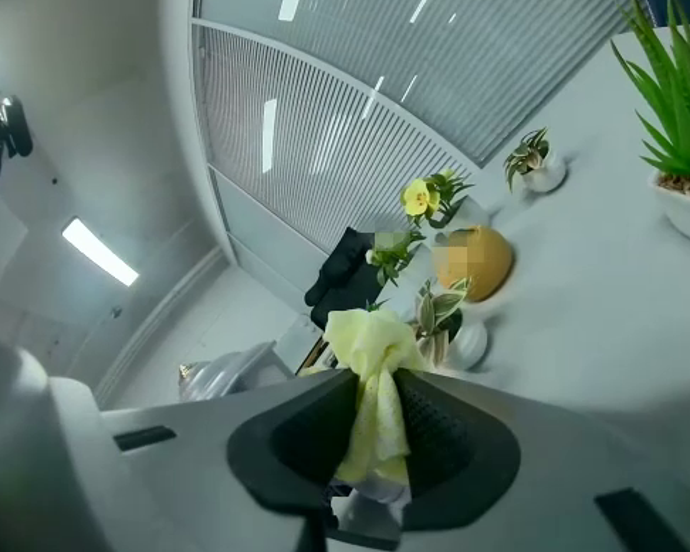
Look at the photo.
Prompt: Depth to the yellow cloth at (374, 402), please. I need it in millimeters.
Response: about 99 mm

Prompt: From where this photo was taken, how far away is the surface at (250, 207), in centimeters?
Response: about 178.2 cm

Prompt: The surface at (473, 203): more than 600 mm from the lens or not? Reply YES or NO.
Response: NO

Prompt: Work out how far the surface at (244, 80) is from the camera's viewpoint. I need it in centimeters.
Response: about 80.9 cm

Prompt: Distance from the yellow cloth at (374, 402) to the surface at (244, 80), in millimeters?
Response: about 1378 mm

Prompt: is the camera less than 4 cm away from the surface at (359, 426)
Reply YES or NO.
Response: NO

